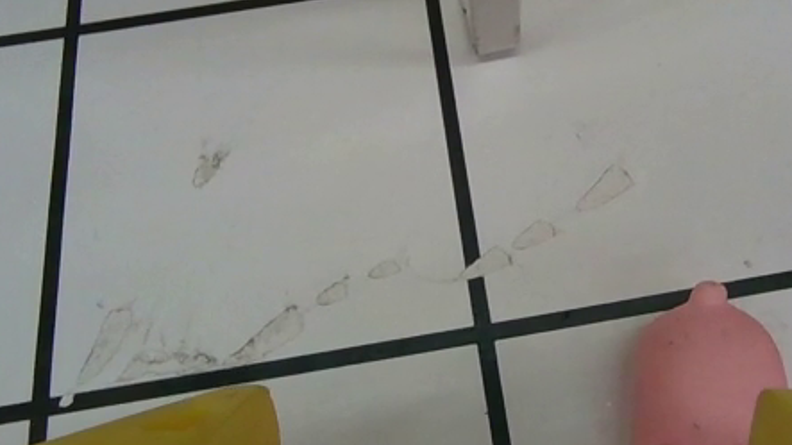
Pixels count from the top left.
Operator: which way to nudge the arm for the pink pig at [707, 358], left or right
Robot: right
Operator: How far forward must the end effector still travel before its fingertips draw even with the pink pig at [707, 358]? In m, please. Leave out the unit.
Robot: 0.035
